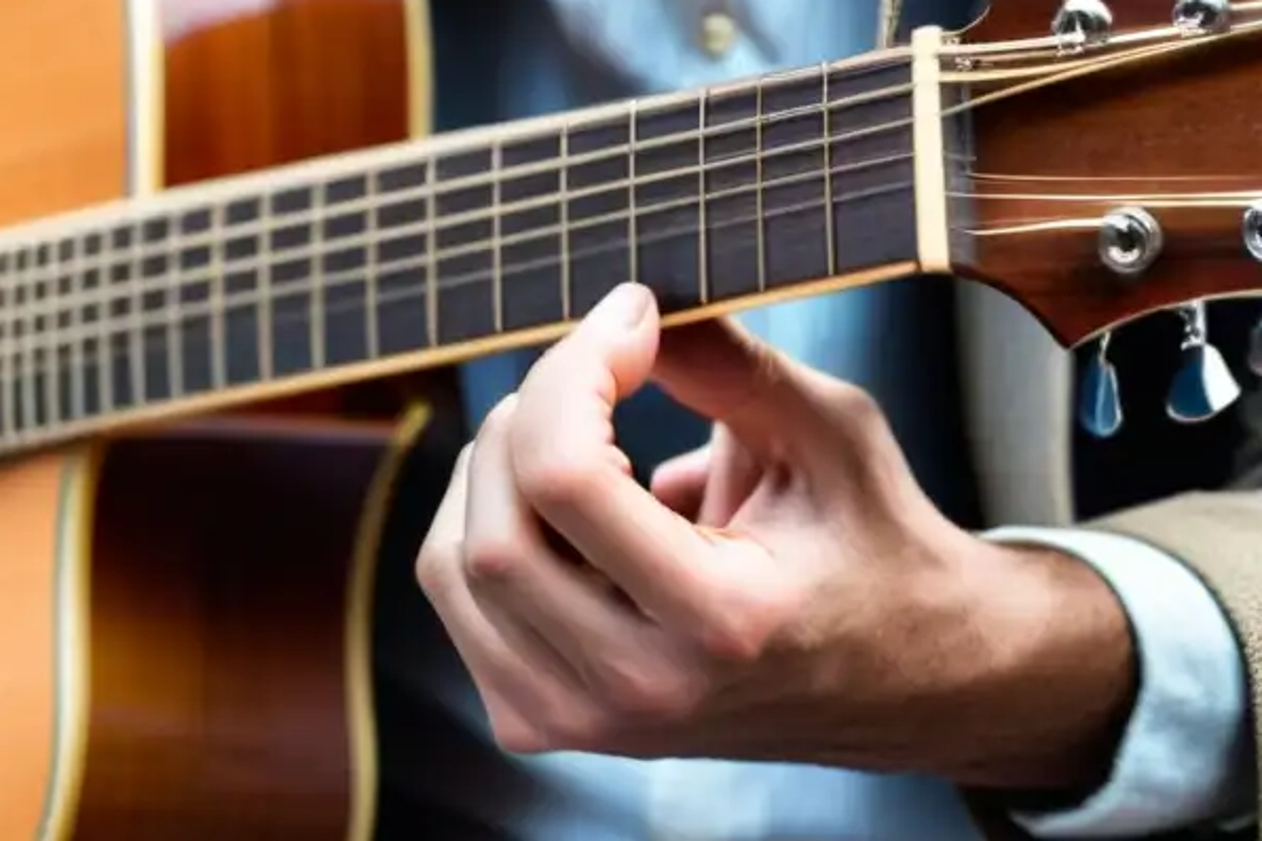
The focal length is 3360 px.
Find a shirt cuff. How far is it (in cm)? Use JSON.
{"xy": [1167, 706], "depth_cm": 93.9}
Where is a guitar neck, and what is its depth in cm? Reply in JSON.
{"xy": [438, 250], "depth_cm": 97.0}
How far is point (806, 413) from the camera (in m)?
0.89
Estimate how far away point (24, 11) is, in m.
1.16
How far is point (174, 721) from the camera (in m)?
1.09
